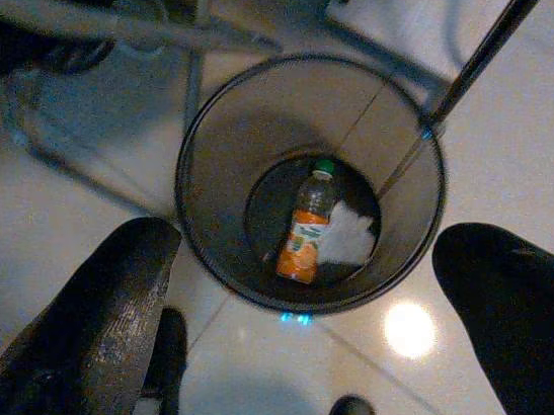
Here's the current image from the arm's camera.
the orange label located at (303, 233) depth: 55.8 cm
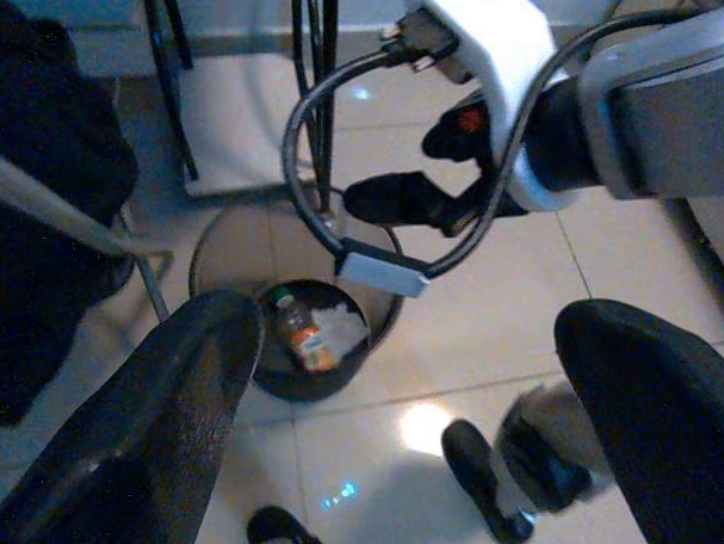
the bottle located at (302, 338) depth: 71.2 cm
